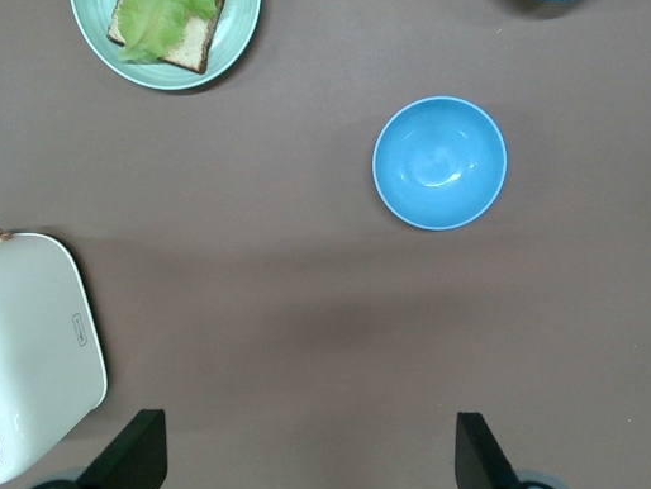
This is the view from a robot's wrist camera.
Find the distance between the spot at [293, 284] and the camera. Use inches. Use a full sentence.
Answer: Seen from the camera, the spot at [293, 284] lies at a depth of 22.9 in.
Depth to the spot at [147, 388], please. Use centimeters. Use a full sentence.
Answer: The spot at [147, 388] lies at roughly 62.5 cm from the camera.
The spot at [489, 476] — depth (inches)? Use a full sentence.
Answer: The spot at [489, 476] lies at roughly 4.5 in from the camera.
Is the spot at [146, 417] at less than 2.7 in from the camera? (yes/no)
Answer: No.
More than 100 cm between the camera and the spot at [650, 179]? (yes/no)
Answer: No.
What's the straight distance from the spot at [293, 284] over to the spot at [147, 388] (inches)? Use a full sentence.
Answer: The straight-line distance between the spot at [293, 284] and the spot at [147, 388] is 9.2 in.
